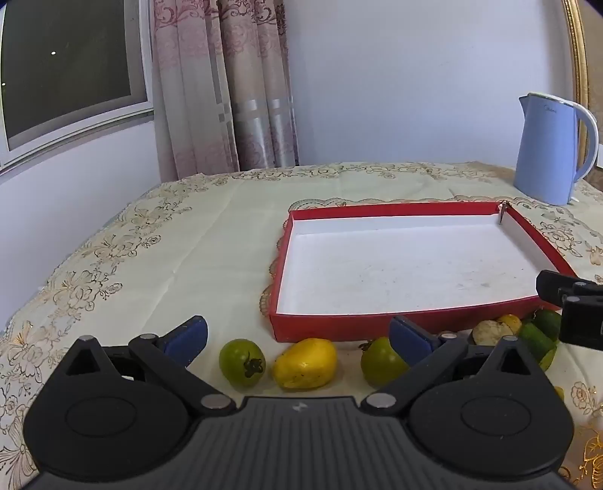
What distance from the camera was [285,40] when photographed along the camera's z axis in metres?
1.057

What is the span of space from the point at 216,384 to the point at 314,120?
1.292 meters

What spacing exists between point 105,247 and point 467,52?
1320 mm

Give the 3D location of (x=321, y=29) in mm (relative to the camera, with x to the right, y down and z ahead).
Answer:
(101, -1019, 994)

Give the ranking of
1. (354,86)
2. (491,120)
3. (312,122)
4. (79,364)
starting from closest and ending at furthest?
1. (79,364)
2. (491,120)
3. (354,86)
4. (312,122)

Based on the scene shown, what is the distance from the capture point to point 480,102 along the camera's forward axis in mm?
852

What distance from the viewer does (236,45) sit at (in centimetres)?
73.4

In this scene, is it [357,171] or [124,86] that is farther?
[124,86]

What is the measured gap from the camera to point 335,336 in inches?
8.49

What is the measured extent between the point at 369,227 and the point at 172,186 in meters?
0.491

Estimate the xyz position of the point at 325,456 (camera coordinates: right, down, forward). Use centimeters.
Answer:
(0.5, 3.9, 4.4)

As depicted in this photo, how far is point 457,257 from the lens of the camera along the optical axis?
0.294 m

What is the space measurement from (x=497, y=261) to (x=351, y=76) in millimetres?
1116

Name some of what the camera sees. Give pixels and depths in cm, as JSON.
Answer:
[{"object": "empty red tray", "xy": [402, 270], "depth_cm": 28.8}, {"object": "fruits", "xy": [304, 363], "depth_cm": 17.7}]

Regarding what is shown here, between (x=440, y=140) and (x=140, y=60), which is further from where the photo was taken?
(x=440, y=140)

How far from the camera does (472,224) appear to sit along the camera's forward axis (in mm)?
347

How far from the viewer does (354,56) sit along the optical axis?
101.0 cm

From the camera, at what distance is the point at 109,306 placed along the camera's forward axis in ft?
0.901
